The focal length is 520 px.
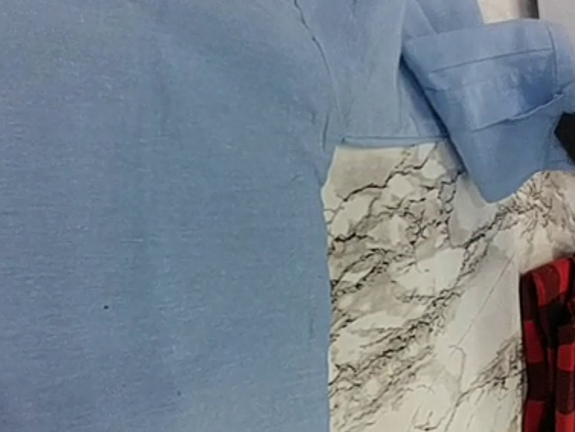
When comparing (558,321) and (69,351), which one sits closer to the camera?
(69,351)

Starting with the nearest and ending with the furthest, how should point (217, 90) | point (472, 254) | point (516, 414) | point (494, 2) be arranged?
1. point (217, 90)
2. point (472, 254)
3. point (516, 414)
4. point (494, 2)

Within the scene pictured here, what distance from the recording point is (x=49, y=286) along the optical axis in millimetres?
167

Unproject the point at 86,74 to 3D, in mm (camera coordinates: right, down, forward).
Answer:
(-77, -53, 181)

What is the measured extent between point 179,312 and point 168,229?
33mm

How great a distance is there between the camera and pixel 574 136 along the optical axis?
286mm

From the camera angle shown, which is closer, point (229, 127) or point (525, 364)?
point (229, 127)

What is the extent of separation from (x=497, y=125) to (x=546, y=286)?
0.515 ft

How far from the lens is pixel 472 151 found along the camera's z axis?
1.068ft

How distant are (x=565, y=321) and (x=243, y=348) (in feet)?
0.99

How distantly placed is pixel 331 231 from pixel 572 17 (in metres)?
0.35

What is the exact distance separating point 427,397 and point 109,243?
0.22 meters

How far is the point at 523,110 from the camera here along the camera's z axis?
11.89 inches

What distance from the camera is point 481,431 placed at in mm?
345

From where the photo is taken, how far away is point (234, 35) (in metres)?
0.23

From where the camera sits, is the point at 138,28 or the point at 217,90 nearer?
the point at 138,28

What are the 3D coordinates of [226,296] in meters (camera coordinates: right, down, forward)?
(-0.026, 0.034, 0.215)

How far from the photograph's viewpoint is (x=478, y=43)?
0.29 m

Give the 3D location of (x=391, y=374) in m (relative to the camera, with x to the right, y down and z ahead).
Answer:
(0.059, 0.091, 0.281)

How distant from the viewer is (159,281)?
0.643ft

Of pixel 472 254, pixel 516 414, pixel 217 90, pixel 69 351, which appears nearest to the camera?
pixel 69 351

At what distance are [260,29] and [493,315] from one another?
26.7 centimetres

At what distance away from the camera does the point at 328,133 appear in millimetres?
263
